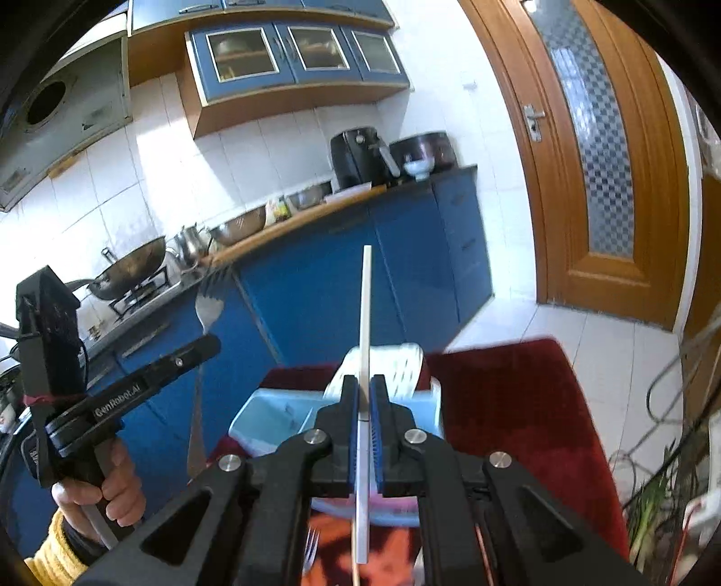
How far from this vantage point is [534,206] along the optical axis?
1.090m

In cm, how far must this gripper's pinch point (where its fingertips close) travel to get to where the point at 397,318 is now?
92.5

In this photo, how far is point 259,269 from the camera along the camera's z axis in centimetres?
67.8

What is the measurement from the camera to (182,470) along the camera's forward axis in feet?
1.938

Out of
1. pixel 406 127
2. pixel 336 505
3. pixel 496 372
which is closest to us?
pixel 336 505

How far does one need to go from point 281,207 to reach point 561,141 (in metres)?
1.308

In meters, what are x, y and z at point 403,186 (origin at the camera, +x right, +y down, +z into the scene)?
(0.152, -0.458, 0.917)

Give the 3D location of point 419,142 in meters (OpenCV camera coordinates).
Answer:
(0.275, -0.812, 1.116)

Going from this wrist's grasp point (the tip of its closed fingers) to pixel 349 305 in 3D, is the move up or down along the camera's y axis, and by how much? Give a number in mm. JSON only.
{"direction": "up", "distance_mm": 61}

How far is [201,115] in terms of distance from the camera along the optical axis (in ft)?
2.190

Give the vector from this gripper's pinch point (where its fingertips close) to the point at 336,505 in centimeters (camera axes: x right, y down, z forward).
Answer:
(-2.7, 16.3, 10.9)

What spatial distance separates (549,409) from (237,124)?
4.670 feet

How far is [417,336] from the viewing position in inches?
45.16

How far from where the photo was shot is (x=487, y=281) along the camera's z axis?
149.6 cm

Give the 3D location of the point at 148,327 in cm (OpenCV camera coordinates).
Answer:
(-50.6, 3.2, 51.3)

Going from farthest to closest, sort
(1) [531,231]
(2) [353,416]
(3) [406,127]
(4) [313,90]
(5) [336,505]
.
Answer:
(3) [406,127]
(1) [531,231]
(4) [313,90]
(5) [336,505]
(2) [353,416]

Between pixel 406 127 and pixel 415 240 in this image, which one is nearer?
pixel 415 240

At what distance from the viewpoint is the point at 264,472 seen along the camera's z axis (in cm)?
6.8

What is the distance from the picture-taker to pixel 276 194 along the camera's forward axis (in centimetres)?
115.2

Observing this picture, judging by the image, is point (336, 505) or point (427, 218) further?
point (427, 218)

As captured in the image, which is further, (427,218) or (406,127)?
(406,127)

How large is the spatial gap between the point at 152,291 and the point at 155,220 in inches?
14.91

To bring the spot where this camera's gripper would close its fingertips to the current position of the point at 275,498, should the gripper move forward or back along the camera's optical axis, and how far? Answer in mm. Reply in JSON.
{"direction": "back", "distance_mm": 75}

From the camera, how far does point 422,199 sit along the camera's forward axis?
1.022m

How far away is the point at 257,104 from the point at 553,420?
1296mm

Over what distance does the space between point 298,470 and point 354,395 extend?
0.145 ft

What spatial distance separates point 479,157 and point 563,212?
505 millimetres
